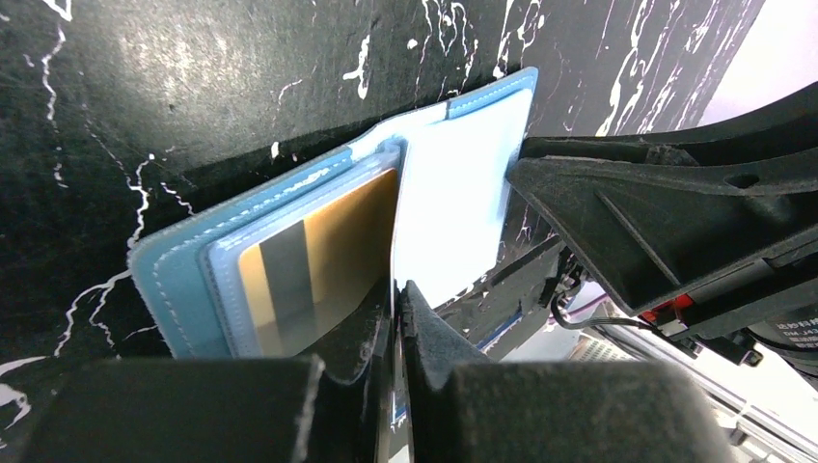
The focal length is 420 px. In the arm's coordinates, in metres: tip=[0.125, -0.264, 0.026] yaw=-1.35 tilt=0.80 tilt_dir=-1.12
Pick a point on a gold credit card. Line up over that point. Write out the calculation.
Gold credit card: at (311, 269)
Going straight down, the gripper lands at: (367, 265)
Offset right in the picture: about -0.029 m
Offset up in the picture: about 0.024 m
Picture right, in the arm's axes = (cos(yaw), sin(yaw)) = (cos(-1.35), sin(-1.35)) = (0.219, -0.976)
Picture up, in the arm's axes = (-sin(yaw), cos(yaw)) = (0.976, 0.219)
Move = offset right * picture right + offset up * picture up = -0.029 * (0.219, -0.976) + 0.024 * (0.976, 0.219) = (0.017, 0.034) m
Target = tip + move = (0.125, -0.264) + (0.017, 0.034) = (0.142, -0.230) m
Distance to move = sqrt(0.017^2 + 0.034^2) = 0.038 m
Lined up before the move (within 0.02 m)? 0.038 >= 0.02, so no
